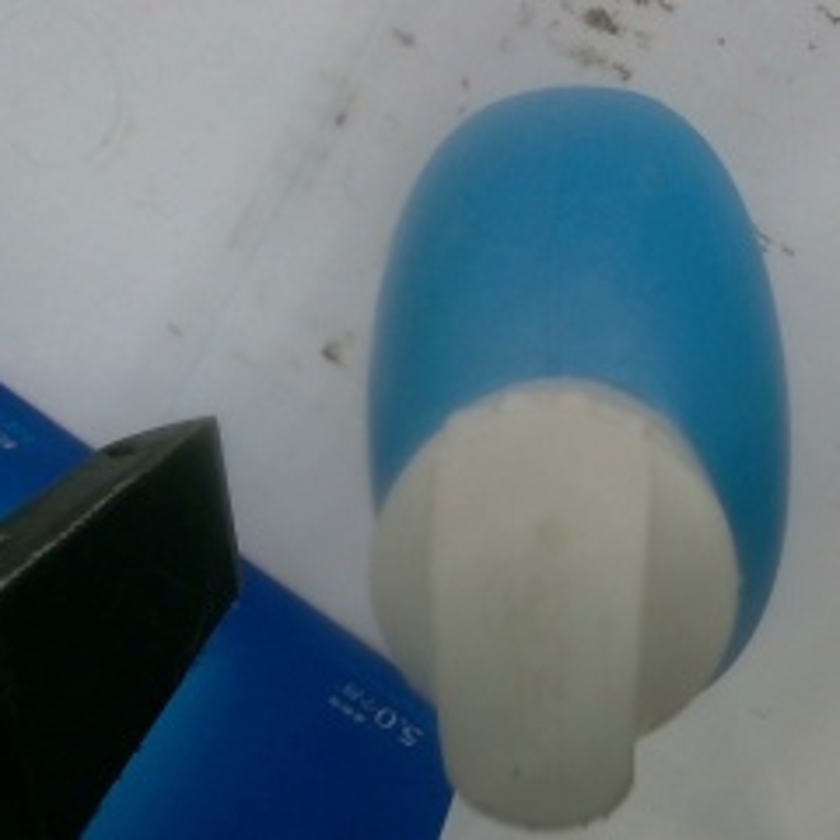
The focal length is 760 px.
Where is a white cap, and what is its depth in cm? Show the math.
Location: (558, 572)
Opposite edges: (473, 406), (632, 741)
Size in the image = sqrt((632 - 473)^2 + (741 - 406)^2) = 371 px
Physical size ≈ 3.0 cm
Depth = focal length * physical size / size in the image = 760 * 3.0 / 371 = 6.1 cm
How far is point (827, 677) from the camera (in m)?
0.27
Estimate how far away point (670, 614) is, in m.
0.06
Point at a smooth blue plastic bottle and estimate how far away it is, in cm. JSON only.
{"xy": [575, 274], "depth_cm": 7.6}
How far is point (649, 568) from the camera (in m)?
0.06
